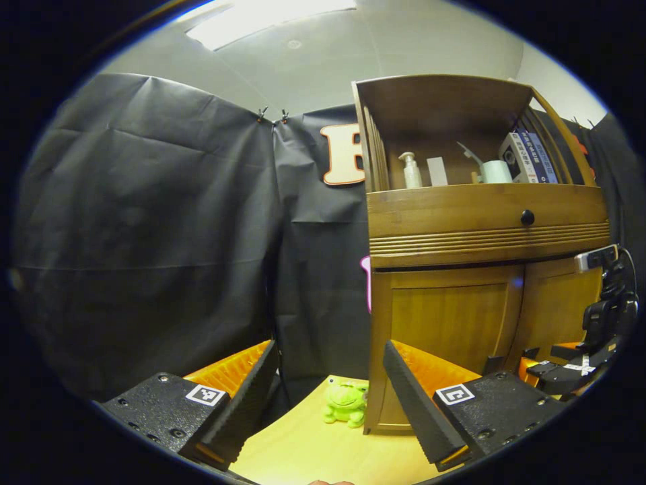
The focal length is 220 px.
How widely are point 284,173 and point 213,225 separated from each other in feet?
1.291

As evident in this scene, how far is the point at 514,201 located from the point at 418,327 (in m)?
0.296

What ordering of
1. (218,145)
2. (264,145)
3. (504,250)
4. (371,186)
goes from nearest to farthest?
(504,250), (371,186), (218,145), (264,145)

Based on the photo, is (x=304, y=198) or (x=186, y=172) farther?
(x=304, y=198)

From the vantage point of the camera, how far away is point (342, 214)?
767mm

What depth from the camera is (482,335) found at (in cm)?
26.7

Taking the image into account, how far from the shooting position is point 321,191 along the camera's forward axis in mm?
800

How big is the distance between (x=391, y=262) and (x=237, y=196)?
0.567 m

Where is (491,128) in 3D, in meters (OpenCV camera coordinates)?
(0.617, -0.484, 0.503)

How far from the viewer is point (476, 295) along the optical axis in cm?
27.8

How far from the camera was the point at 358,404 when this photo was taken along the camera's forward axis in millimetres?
499

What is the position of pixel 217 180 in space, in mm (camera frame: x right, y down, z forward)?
(-337, -221, 599)

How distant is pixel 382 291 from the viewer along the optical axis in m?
0.345

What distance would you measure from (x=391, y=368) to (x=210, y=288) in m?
0.569

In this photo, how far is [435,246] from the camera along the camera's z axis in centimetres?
29.9

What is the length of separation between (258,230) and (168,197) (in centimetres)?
33.3

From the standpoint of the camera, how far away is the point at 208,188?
57.0 centimetres

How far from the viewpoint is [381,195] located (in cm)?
34.2

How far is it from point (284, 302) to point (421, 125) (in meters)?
0.889

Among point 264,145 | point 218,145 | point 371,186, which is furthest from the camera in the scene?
point 264,145

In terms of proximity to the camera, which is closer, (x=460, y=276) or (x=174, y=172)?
(x=460, y=276)

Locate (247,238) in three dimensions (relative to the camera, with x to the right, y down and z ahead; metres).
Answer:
(-0.248, -0.014, 0.682)

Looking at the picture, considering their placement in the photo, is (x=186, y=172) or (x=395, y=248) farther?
(x=186, y=172)
